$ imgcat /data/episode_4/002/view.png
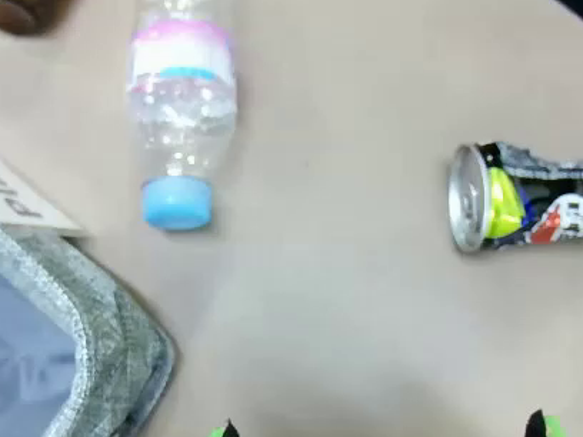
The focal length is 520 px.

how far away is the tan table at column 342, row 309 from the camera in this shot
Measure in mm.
about 243 mm

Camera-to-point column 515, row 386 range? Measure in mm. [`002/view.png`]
about 232 mm

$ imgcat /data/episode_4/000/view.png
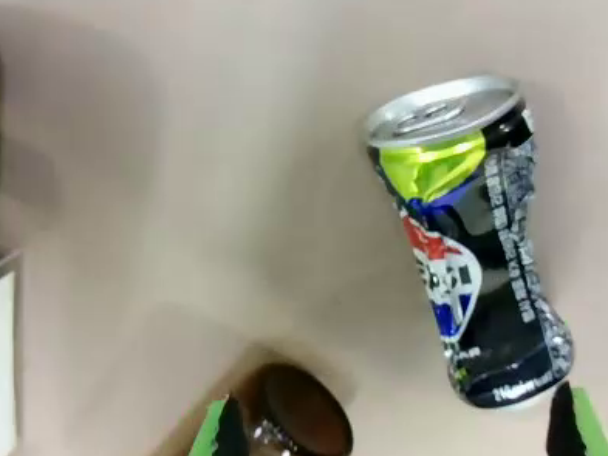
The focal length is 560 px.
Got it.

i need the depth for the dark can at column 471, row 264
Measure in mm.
about 163 mm

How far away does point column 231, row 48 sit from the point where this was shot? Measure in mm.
about 176 mm

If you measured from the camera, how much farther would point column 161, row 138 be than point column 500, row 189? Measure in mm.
about 37 mm

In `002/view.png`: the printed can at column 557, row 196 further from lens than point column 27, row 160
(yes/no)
no

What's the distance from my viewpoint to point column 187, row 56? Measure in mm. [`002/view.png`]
about 217 mm

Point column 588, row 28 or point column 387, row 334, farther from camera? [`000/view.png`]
point column 387, row 334

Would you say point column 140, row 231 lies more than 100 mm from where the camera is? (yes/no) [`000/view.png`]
yes

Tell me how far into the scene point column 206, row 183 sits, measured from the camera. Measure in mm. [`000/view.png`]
about 195 mm

